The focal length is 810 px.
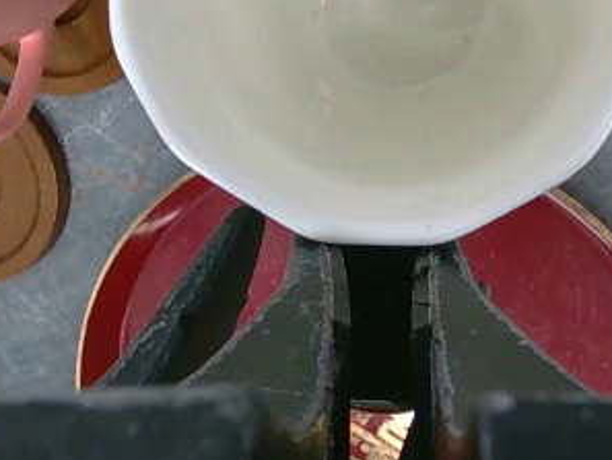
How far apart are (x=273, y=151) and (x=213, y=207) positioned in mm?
280

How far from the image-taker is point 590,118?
0.10 m

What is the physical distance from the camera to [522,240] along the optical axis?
1.186 ft

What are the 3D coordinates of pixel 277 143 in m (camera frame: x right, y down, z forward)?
(-0.004, -0.013, 0.125)

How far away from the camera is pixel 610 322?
361 millimetres

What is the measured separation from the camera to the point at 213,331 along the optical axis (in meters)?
0.17

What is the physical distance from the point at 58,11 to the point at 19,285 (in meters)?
0.16

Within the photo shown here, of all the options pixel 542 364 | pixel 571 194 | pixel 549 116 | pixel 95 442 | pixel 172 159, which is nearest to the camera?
pixel 95 442

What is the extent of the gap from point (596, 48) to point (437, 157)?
29 mm

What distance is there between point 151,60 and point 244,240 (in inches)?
2.39

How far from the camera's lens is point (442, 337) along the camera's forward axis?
0.304 feet

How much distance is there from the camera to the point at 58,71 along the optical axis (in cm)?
40.0

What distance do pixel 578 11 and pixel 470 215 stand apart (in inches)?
1.27

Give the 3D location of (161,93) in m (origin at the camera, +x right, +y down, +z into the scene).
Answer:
(-0.021, -0.020, 0.118)

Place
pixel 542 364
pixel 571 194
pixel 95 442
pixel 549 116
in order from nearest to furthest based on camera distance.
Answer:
pixel 95 442, pixel 542 364, pixel 549 116, pixel 571 194

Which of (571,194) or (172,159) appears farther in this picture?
(172,159)

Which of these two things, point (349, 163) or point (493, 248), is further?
point (493, 248)

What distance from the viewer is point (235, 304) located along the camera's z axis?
175mm

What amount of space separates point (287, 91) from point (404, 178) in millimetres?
25

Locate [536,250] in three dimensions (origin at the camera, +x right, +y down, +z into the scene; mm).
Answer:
(105, 9, 361)

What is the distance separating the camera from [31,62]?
1.207 feet

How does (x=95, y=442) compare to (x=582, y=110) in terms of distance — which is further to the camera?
(x=582, y=110)

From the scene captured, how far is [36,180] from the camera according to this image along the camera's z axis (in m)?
0.42
